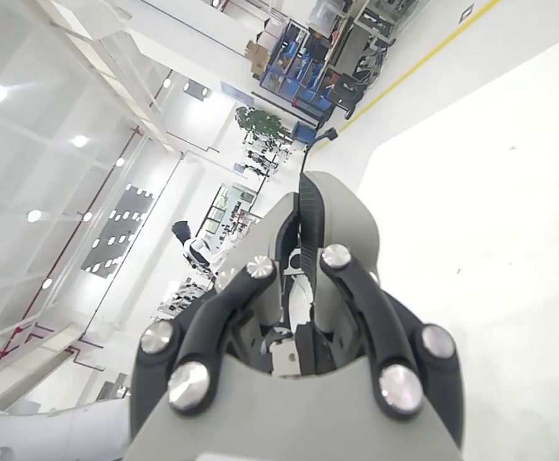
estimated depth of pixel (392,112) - 2.5 m.
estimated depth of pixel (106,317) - 7.2 m.
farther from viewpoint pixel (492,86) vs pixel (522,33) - Pixel (522,33).
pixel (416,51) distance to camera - 2.5 m.
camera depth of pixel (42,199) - 5.9 m.
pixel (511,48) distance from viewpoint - 1.3 m.
